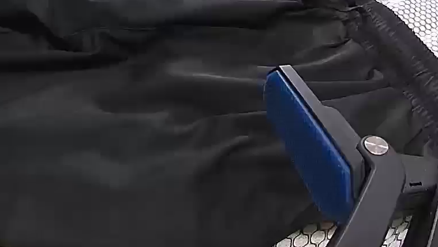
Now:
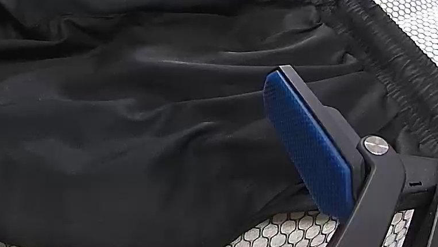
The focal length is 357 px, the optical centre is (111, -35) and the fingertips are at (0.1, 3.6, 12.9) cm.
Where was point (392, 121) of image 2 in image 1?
[416, 136]
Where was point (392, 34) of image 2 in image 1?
[417, 52]
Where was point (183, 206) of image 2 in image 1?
[218, 218]
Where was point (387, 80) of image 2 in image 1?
[412, 95]
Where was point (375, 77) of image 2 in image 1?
[400, 92]
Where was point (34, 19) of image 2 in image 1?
[68, 30]
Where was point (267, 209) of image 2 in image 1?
[299, 220]
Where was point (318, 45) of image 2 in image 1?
[346, 61]
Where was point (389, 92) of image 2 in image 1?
[414, 107]
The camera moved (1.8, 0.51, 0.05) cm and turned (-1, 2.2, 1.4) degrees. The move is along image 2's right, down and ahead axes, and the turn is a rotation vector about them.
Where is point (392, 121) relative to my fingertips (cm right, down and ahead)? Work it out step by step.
Match in image 1: (416, 136)
Lens distortion: too large to triangulate
Depth by eye ≈ 15.1 cm
Right of the camera ≈ 17.1 cm
Down from the camera ≈ 9.5 cm
Offset = (right, down, depth) − fingertips = (17.1, 9.5, 15.1) − (0.1, 3.6, 12.9) = (17.0, 5.9, 2.2) cm
Is that point where the fingertips would close? no
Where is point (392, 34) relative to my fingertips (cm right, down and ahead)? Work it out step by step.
Match in image 1: (417, 52)
Lens distortion: too large to triangulate
Depth by eye ≈ 20.4 cm
Right of the camera ≈ 21.3 cm
Down from the camera ≈ 5.2 cm
Offset = (right, down, depth) − fingertips = (21.3, 5.2, 20.4) − (0.1, 3.6, 12.9) = (21.2, 1.6, 7.5) cm
Is that point where the fingertips would close? no
